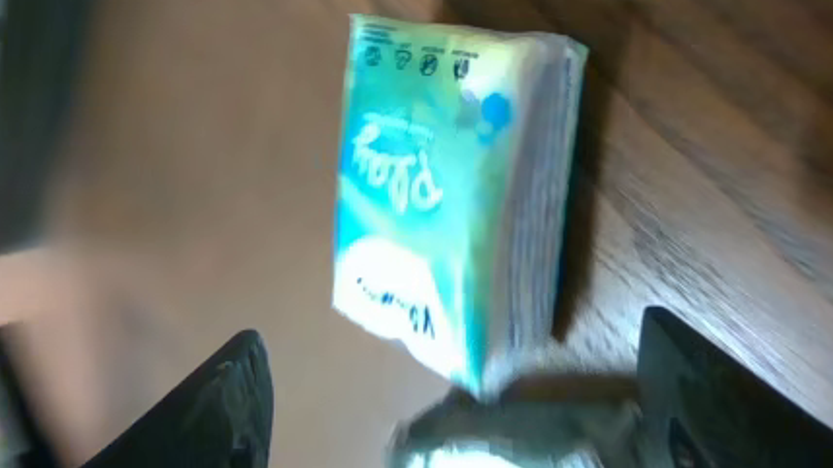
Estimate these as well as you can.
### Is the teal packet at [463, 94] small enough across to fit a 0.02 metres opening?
no

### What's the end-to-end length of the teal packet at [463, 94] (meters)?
It comes to about 0.072 metres.

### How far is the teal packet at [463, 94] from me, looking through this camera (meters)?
Close to 0.121 metres.

